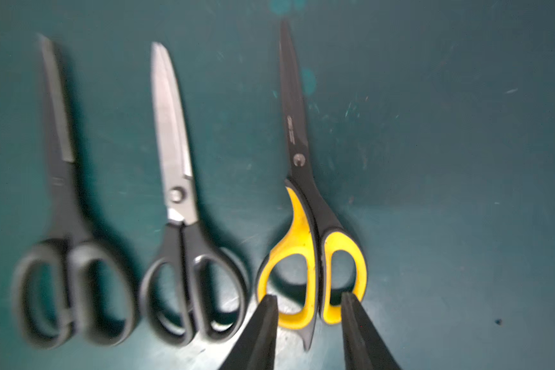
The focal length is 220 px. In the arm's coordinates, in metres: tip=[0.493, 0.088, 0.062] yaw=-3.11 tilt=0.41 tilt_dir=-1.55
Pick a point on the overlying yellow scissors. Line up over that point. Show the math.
Overlying yellow scissors: at (315, 236)
Spot straight below the gripper: (299, 268)
Error right in the image ~ 0.010 m
Error up in the image ~ 0.023 m
Image right, in the arm's axes = (cos(yaw), sin(yaw)) = (cos(-3.11), sin(-3.11)) = (-1.000, -0.032)
Image up, in the arm's axes = (-sin(yaw), cos(yaw)) = (0.032, -1.000)
Move = error right * image right + error up * image up = 0.010 * (-1.000, -0.032) + 0.023 * (0.032, -1.000) = (-0.009, -0.023) m
Goal = tip + move = (0.493, 0.088) + (-0.009, -0.023) = (0.484, 0.065) m
Length of the move = sqrt((-0.009)**2 + (-0.023)**2) = 0.025 m
Lined up before the move (within 0.02 m)? 0.025 >= 0.02, so no
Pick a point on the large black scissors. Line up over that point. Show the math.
Large black scissors: at (70, 251)
Spot straight below the gripper: (299, 268)
Error right in the image ~ -0.142 m
Error up in the image ~ 0.012 m
Image right, in the arm's axes = (cos(yaw), sin(yaw)) = (cos(-3.11), sin(-3.11)) = (-1.000, -0.032)
Image up, in the arm's axes = (-sin(yaw), cos(yaw)) = (0.032, -1.000)
Move = error right * image right + error up * image up = -0.142 * (-1.000, -0.032) + 0.012 * (0.032, -1.000) = (0.142, -0.007) m
Goal = tip + move = (0.493, 0.088) + (0.142, -0.007) = (0.635, 0.081) m
Length of the move = sqrt(0.142**2 + (-0.007)**2) = 0.142 m
Lined up before the move (within 0.02 m)? 0.142 >= 0.02, so no
